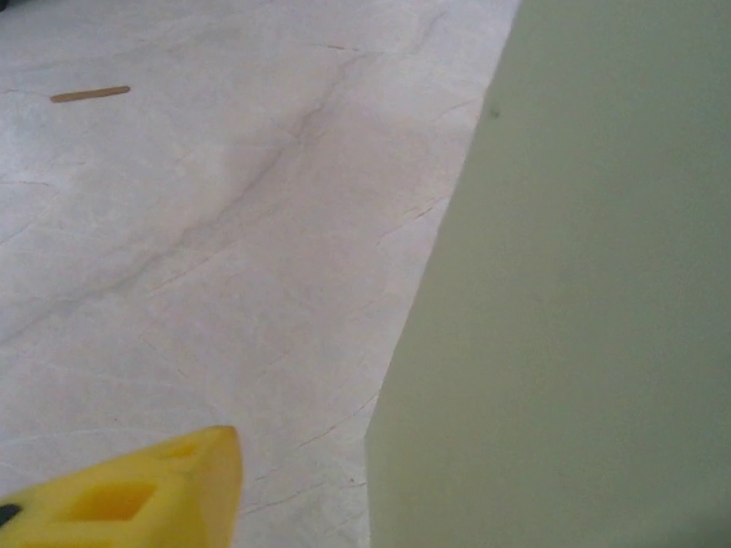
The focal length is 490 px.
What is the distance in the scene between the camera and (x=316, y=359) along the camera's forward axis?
7.67 inches

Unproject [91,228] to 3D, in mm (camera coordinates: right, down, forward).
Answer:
(-124, -21, 219)

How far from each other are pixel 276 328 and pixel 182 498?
0.438ft

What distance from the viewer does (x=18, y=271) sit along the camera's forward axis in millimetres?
209

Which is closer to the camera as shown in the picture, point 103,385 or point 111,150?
point 103,385

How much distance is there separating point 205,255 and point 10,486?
110 mm

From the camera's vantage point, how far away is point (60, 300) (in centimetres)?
20.4

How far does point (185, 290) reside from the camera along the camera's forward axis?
20.7 cm

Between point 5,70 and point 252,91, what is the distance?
0.14 m

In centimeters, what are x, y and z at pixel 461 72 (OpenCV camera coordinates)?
(5.2, -10.8, 26.0)

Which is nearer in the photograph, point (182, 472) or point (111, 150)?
point (182, 472)

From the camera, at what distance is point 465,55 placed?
0.872 feet

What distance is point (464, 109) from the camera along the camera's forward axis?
250mm

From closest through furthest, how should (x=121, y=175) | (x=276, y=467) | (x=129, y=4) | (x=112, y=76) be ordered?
1. (x=276, y=467)
2. (x=121, y=175)
3. (x=112, y=76)
4. (x=129, y=4)

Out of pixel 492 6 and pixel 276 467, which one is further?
pixel 492 6

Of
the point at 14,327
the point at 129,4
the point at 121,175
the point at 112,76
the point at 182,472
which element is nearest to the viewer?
the point at 182,472

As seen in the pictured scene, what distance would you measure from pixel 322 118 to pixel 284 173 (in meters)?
0.04

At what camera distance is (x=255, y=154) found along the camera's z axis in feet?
0.78

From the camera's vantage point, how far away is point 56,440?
0.18 m

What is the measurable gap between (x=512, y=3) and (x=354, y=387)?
0.24m

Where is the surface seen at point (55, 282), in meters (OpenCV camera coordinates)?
(-0.133, 0.004, 0.207)

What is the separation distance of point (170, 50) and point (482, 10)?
17.9 cm

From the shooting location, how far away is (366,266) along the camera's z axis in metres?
0.21
